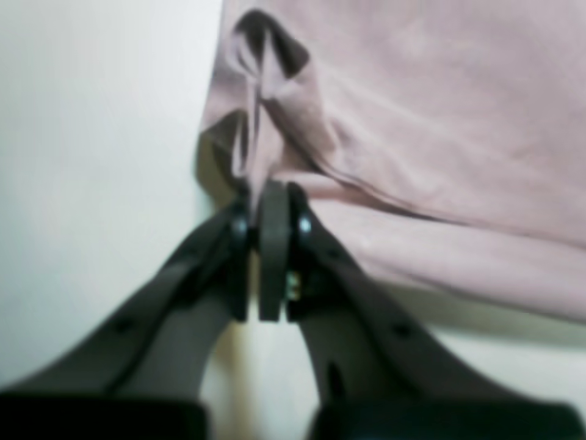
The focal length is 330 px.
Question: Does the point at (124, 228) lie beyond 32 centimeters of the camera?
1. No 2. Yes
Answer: 1. No

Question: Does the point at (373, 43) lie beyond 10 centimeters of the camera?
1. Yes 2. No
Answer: 1. Yes

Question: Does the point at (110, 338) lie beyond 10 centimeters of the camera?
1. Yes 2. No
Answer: 2. No

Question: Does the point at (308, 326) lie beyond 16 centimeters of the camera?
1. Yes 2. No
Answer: 2. No

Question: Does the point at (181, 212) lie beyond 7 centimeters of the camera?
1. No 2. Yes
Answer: 2. Yes

